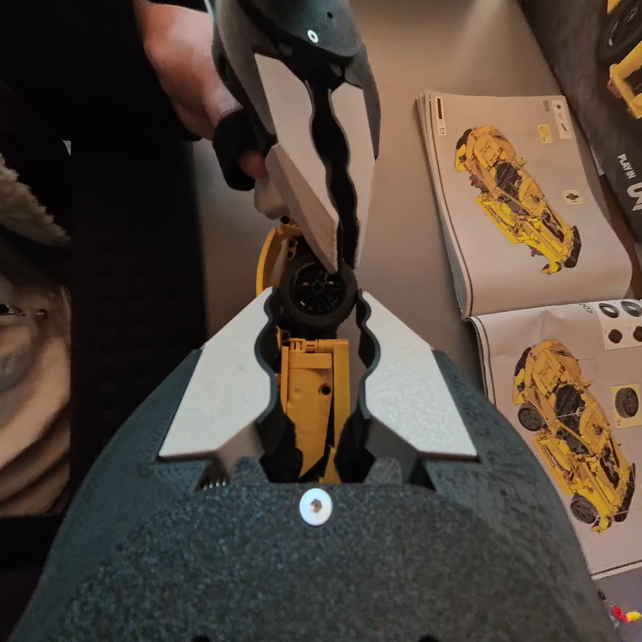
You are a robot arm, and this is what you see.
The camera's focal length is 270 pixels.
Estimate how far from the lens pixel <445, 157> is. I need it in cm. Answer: 30.8 cm
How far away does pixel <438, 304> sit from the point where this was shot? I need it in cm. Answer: 28.3 cm
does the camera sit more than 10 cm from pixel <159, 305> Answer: yes
